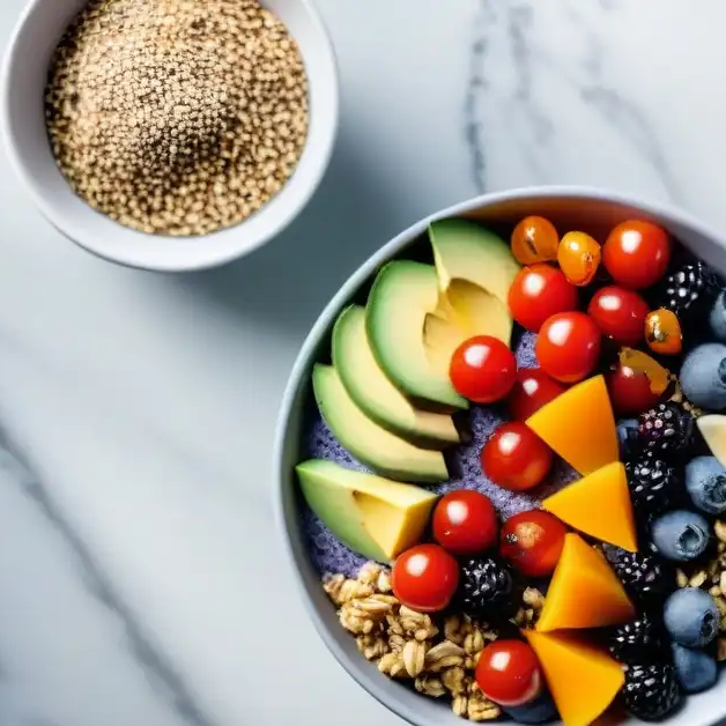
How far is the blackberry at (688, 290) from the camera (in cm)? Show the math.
Opposite edges: (707, 264), (673, 312)
Actual size ≈ 1.6 cm
Apparent size = √((707 - 673)² + (312 - 264)²) = 59 px
Focal length ≈ 1860 px
Depth = focal length · actual size / apparent size = 1860 · 1.6 / 59 = 50.4 cm
